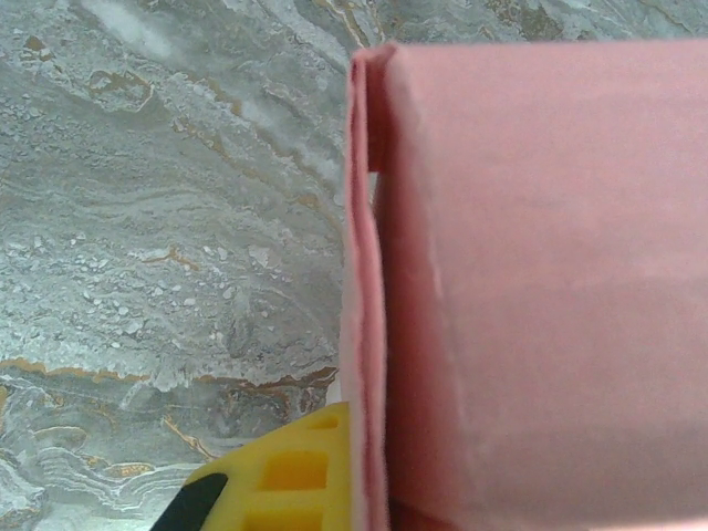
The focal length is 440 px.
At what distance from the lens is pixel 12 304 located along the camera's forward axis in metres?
0.154

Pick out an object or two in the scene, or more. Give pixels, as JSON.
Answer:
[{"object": "doubled card", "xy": [531, 278]}]

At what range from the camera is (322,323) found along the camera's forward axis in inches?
8.00

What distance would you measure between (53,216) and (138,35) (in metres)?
0.079

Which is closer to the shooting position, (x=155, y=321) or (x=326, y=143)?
(x=155, y=321)

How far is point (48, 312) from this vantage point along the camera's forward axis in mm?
159

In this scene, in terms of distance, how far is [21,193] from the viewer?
15.6cm

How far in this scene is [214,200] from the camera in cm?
18.4

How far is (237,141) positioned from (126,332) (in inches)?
3.58

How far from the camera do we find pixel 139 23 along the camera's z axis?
17.3cm

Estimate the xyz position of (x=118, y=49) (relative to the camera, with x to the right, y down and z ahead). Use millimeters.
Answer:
(-95, -86, 169)

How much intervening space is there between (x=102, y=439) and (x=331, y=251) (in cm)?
12.0

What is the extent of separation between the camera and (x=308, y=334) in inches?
7.88

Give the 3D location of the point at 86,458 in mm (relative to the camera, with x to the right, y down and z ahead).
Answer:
(-104, 73, 163)

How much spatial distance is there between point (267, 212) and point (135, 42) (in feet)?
0.278

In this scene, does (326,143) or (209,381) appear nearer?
(209,381)

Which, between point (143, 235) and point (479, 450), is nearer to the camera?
point (479, 450)

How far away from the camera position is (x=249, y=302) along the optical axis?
189 millimetres
